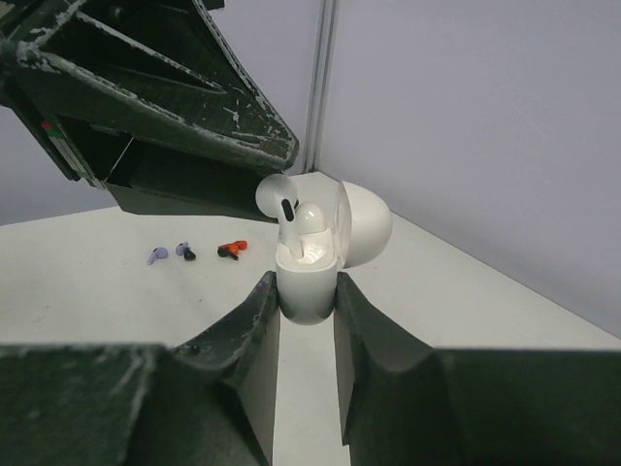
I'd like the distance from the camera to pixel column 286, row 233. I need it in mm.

about 123mm

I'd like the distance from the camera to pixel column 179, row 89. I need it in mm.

about 123mm

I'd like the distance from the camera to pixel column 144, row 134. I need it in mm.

about 121mm

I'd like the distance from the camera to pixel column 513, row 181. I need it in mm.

about 583mm

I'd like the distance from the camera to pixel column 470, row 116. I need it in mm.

about 613mm

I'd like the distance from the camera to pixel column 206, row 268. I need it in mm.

about 512mm

